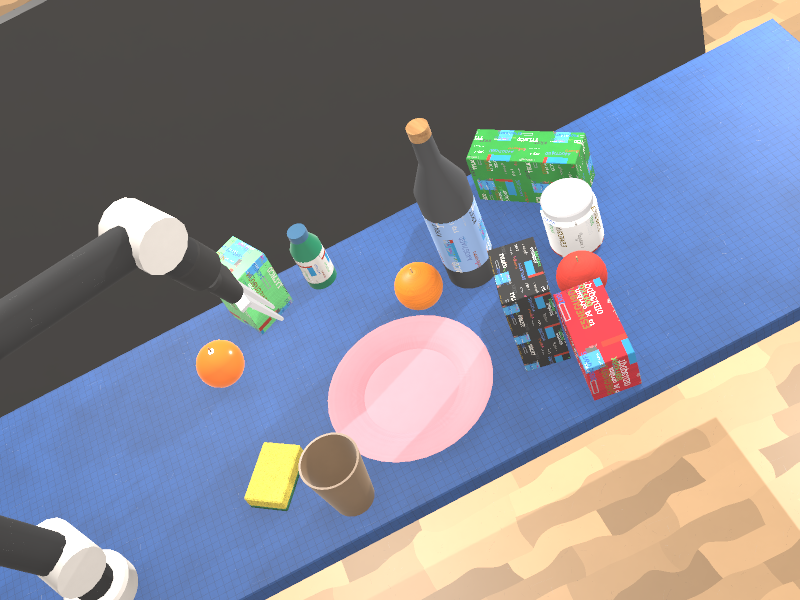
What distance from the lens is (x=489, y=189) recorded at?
67.16 inches

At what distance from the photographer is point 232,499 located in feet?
5.040

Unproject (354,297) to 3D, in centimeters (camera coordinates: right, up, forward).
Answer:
(-6.9, 0.4, 169.1)

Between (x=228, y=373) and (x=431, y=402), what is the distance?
12.15 inches

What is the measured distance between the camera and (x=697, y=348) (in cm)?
146.1

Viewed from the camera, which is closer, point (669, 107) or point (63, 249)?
point (669, 107)

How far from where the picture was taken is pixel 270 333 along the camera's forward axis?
1.698 metres

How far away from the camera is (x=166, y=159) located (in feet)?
6.089

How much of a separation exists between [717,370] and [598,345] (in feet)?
3.035

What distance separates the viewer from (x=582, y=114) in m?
2.137

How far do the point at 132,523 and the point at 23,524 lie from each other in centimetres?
23.7

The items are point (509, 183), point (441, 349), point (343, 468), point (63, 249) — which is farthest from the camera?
point (63, 249)

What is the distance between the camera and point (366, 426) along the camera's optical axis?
5.028ft

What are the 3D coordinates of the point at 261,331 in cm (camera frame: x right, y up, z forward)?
(-21.2, -4.8, 169.5)

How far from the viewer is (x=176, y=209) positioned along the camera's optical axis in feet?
6.349

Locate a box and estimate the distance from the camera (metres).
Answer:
(598, 339), 1.425 metres

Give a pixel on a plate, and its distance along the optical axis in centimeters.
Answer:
(411, 388), 155.4 centimeters

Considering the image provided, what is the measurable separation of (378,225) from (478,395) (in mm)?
388

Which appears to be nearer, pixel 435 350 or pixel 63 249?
pixel 435 350
